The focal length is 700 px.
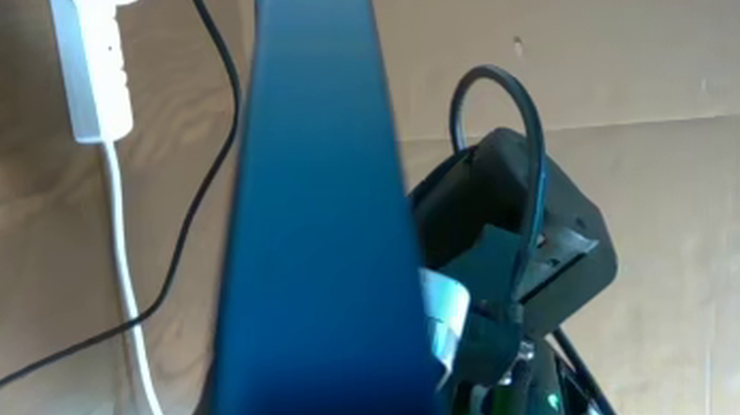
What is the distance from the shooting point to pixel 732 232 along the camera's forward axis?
0.940m

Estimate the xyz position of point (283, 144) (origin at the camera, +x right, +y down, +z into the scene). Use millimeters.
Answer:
(-9, -7, 71)

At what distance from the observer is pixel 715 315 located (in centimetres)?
97.1

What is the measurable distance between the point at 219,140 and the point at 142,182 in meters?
0.222

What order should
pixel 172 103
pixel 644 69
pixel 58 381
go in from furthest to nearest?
pixel 644 69 > pixel 172 103 > pixel 58 381

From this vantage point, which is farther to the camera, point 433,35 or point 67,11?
point 433,35

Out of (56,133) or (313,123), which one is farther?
(56,133)

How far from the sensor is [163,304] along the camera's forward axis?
25.84 inches

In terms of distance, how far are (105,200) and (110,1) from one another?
0.526 feet

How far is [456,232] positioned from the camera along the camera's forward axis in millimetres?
260

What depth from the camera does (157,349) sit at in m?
0.635

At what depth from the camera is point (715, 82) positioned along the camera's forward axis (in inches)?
35.28

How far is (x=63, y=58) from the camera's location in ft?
1.635

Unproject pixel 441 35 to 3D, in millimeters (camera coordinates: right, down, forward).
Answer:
(92, -228, 930)

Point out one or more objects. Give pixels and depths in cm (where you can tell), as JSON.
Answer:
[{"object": "charger", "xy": [217, 39]}, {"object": "phone", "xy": [319, 232], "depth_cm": 6.4}, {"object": "socket", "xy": [84, 7], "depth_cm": 49.2}]

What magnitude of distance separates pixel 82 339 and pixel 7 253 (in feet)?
0.365

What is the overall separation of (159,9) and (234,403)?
0.697 metres

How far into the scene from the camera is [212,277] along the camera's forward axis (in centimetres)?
79.1
